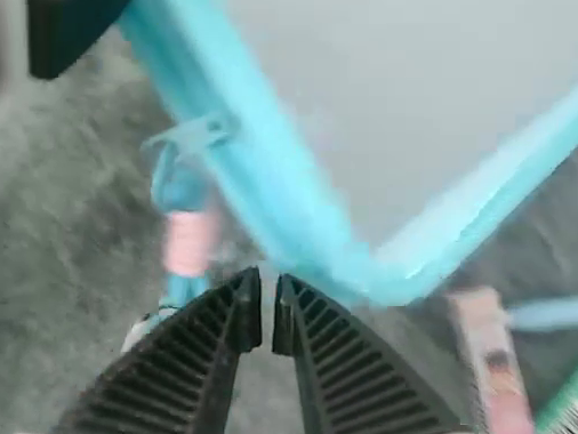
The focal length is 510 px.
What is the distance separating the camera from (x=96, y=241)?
0.208 m

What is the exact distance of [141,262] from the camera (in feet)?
0.682

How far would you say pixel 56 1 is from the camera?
4.01 inches

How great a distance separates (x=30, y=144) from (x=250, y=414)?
13.9cm

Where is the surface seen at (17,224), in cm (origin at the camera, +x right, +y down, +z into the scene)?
(-10.7, 0.3, 20.9)

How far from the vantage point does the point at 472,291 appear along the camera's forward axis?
20.0cm

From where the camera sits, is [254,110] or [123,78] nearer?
[254,110]

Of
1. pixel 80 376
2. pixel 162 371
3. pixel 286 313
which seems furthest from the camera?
pixel 80 376

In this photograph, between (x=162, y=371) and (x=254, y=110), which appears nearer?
(x=162, y=371)

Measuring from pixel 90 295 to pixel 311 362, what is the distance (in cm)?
13.4

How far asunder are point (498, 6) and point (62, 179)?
19.9 cm

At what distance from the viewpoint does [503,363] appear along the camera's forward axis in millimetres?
196

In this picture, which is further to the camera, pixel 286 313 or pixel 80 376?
pixel 80 376

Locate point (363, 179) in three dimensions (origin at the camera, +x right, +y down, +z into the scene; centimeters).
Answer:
(2.9, -1.4, 19.8)

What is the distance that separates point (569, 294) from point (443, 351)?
2.37 inches

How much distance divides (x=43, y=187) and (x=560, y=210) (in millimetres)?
216

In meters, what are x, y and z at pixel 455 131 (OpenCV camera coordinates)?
(0.070, -0.036, 0.213)

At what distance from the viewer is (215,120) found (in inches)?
5.48

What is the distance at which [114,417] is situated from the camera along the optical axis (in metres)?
0.086

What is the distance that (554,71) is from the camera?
0.226 metres

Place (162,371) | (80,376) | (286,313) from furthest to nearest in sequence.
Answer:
(80,376), (286,313), (162,371)

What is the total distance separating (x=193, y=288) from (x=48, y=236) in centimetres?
6.2

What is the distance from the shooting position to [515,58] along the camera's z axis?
0.223 m
